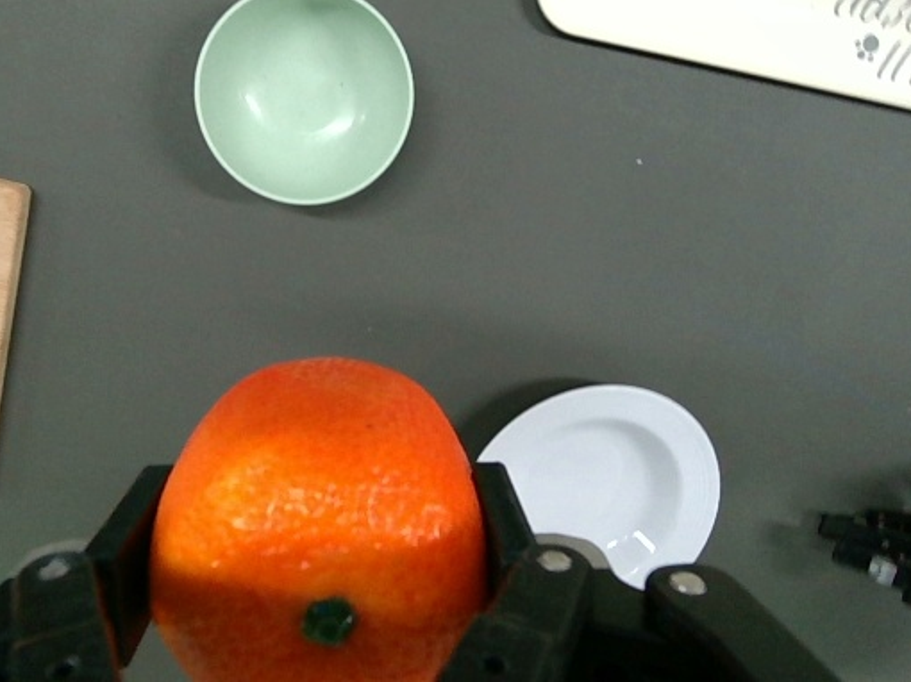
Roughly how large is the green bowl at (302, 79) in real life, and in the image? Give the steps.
True size: about 13.4 cm
Edges: (225, 13), (382, 170)
Apparent size = sqrt((382 - 225)^2 + (170 - 13)^2) = 222 px
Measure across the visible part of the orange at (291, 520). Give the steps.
True size: about 6.0 cm
Edges: (156, 520), (481, 520)
Apparent size = 481 - 156 = 325 px
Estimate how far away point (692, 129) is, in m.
0.520
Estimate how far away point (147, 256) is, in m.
0.492
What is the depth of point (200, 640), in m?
0.117
